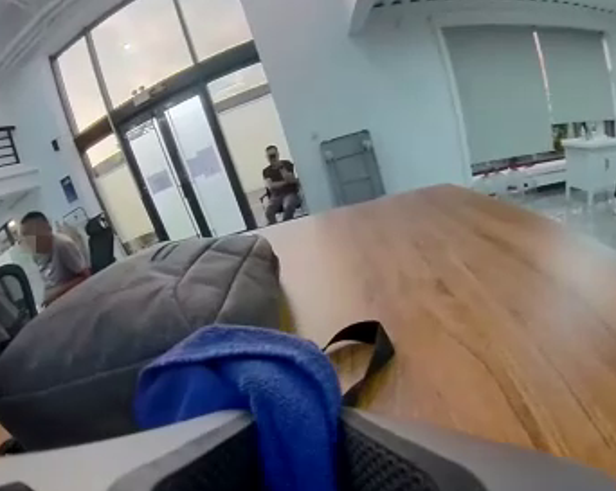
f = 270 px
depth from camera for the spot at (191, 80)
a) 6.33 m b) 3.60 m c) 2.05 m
b
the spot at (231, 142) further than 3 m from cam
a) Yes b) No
a
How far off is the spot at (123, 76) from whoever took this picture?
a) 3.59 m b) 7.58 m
a
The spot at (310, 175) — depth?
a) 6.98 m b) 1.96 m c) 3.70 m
c
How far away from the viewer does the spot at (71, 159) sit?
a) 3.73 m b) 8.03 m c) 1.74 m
a
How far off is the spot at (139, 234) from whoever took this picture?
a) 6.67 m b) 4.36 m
b
